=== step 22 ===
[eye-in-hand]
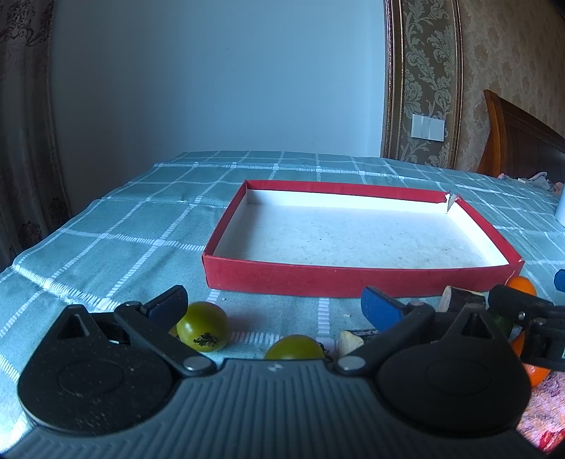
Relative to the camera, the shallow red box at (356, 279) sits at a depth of 19 cm.
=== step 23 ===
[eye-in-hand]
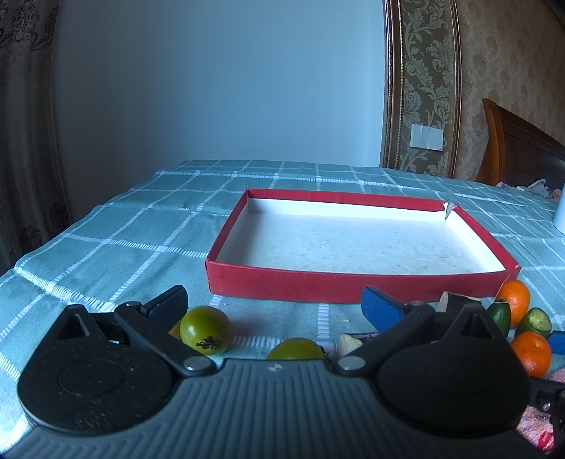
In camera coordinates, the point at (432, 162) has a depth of 91 cm.
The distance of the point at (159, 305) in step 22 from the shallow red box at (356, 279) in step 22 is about 14 cm.
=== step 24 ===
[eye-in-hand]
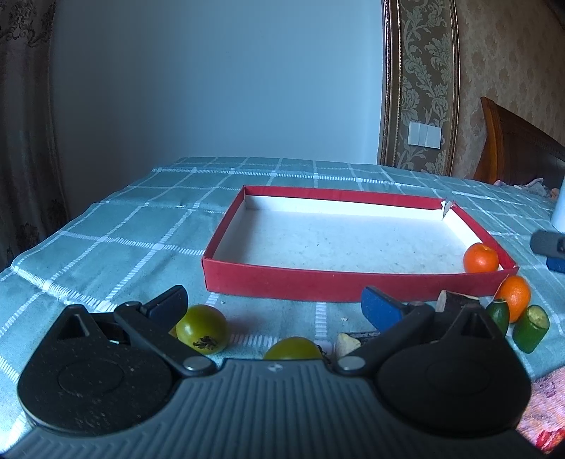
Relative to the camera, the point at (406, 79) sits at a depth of 77 cm.
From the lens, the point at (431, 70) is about 76 cm away.
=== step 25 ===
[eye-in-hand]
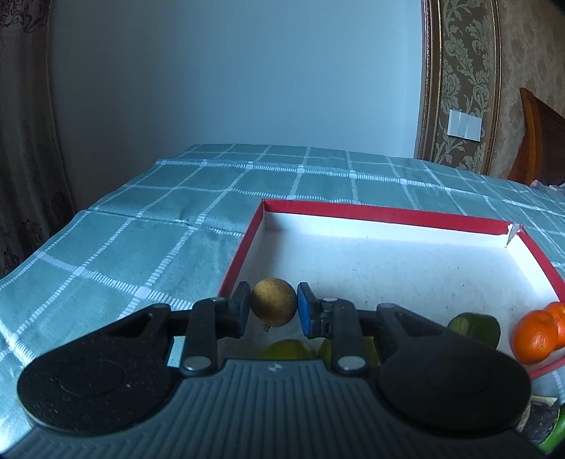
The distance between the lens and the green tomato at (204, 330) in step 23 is 15 cm.
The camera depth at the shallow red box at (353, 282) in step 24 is 19 cm.
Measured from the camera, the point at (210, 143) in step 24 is 85 cm away.
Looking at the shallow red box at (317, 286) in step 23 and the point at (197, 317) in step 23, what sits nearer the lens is the point at (197, 317) in step 23.
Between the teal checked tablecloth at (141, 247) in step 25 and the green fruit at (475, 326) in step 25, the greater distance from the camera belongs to the teal checked tablecloth.
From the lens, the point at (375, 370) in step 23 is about 6 cm away.
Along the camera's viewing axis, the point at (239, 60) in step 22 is 74 cm out.
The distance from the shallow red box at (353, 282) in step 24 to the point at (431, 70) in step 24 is 102 cm.
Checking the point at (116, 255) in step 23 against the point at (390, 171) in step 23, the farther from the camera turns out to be the point at (390, 171) in step 23.
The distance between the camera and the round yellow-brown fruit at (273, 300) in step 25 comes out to 14 cm.
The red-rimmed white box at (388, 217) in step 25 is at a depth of 25 cm.
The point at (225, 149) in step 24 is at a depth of 87 cm.
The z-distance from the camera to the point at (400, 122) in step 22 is 82 cm.
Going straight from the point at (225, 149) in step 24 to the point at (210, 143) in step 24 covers 6 cm.
